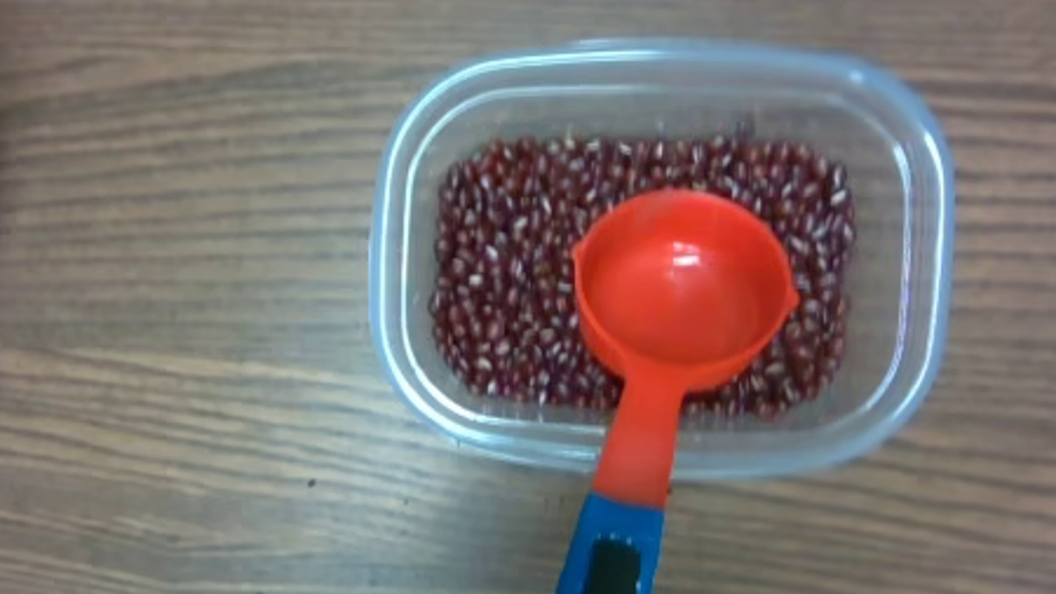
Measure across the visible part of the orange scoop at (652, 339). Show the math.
Physical span ~ 5.4 cm
Opposite edges: (576, 289), (719, 383)
Span in pixels = sqrt((719 - 576)**2 + (383 - 289)**2) = 171 px
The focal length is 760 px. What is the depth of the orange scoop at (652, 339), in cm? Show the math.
Depth = focal length * physical span / span in pixels = 760 * 5.4 / 171 = 24.0 cm
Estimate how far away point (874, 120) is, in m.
0.210
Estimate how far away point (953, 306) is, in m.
0.271
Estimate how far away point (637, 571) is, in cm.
19.6
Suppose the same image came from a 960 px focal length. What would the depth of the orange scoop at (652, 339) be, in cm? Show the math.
Depth = focal length * physical span / span in pixels = 960 * 5.4 / 171 = 30.3 cm
